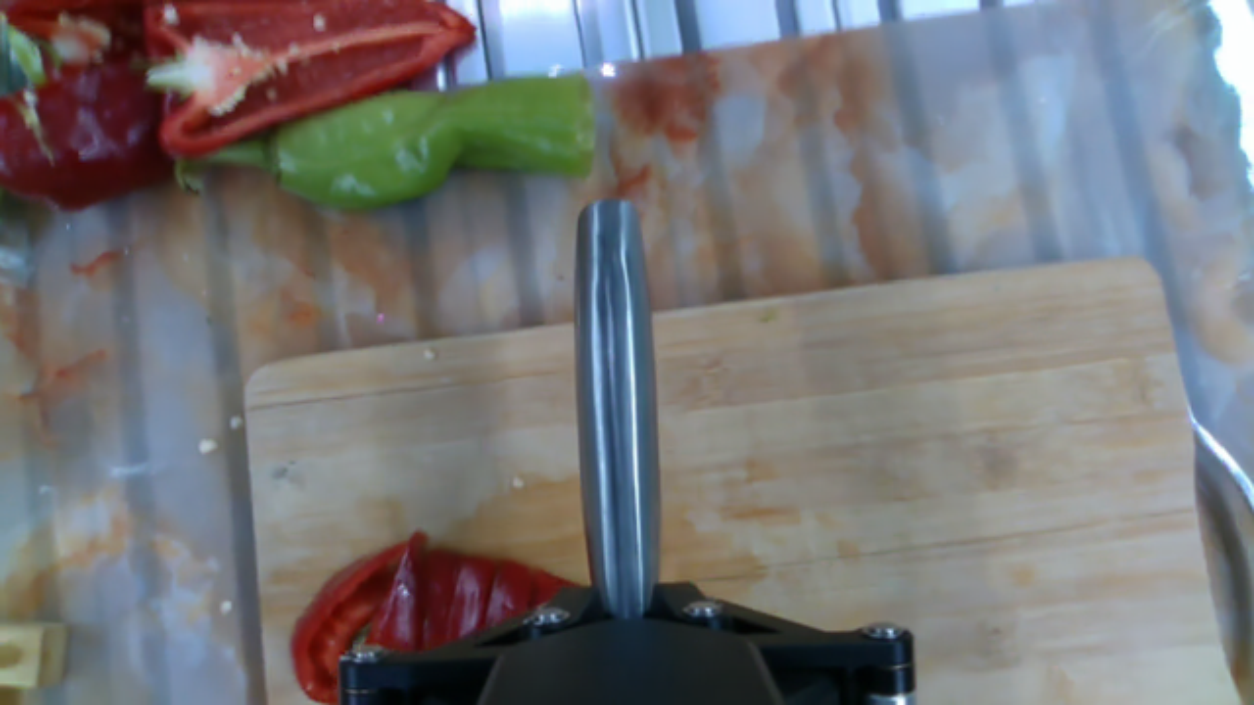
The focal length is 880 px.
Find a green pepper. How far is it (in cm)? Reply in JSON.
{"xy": [367, 155], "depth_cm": 33.0}
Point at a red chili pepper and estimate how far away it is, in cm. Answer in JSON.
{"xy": [281, 59], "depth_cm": 33.1}
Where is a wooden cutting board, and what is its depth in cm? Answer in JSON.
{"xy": [929, 441], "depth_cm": 31.7}
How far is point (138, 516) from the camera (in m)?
0.344
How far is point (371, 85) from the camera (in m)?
0.342
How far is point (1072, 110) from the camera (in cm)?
34.6
